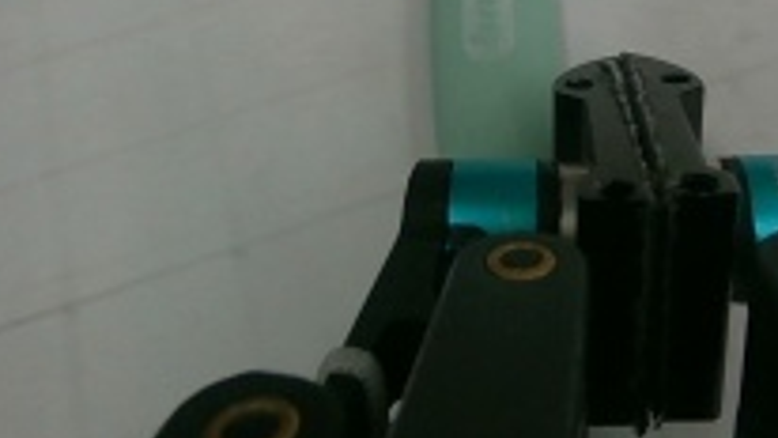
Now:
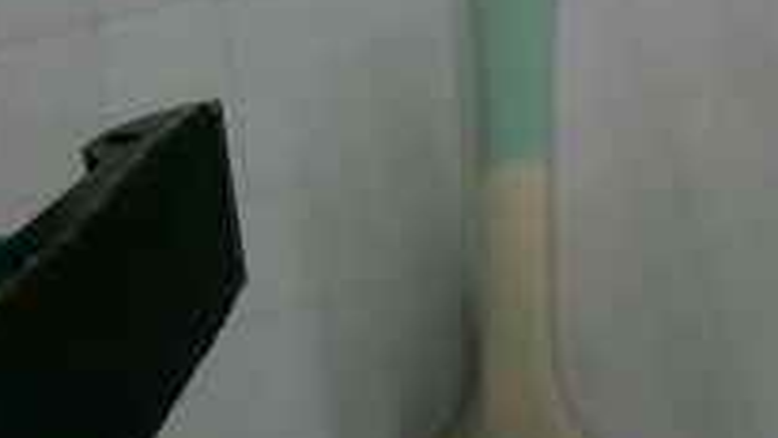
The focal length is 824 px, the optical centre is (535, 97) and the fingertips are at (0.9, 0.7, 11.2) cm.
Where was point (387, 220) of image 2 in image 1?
out of view
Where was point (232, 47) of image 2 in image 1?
[84, 385]
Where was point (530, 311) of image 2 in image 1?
out of view
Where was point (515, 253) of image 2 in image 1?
out of view
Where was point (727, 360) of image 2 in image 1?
out of view
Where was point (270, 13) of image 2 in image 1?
[136, 333]
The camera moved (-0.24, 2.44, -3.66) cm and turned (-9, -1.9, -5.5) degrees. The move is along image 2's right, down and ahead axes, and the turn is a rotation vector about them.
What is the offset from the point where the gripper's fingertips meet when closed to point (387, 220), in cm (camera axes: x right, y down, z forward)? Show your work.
In image 1: out of view, so can't triangulate
Estimated depth ≈ 13.8 cm
Right of the camera = (x − centre x) × depth / focal length = (387 − 535) × 13.8 / 824 = -2.5 cm
Down from the camera = (y − centre y) × depth / focal length = (220 − 97) × 13.8 / 824 = 2.1 cm
From the fingertips = (right, down, depth) − fingertips = (-2.5, 2.1, 13.8) − (0.9, 0.7, 11.2) = (-3.4, 1.4, 2.6) cm
If I closed now, would that point be between the fingertips? no
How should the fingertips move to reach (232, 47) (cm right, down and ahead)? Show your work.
In image 1: (84, 385)
Lens distortion: small
Corrected for the turn = (84, 385) rotated by (9, 1.9, 5.5) degrees = (116, 203)
Disparity in y = 203 − 47 = 156 px
Pixels from centre = 203 − 97 = 106 px
Depth = (focal length × move down − pixels from centre × move ahead) / disparity = (824 × 2.44 − 106 × (-3.66)) / 156 = (2010.56 − (-387.96)) / 156 = 2398.52 / 156 = 15.4 cm
Right of the camera = (x − centre x) × depth / focal length = (232 − 535) × 15.4 / 824 = -5.7 cm
Down from the camera = (y − centre y) × depth / focal length = (47 − 97) × 15.4 / 824 = -0.9 cm
From the fingertips = (right, down, depth) − fingertips = (-5.7, -0.9, 15.4) − (0.9, 0.7, 11.2) = (-6.6, -1.6, 4.2) cm
If I closed now, would that point be between the fingertips? no
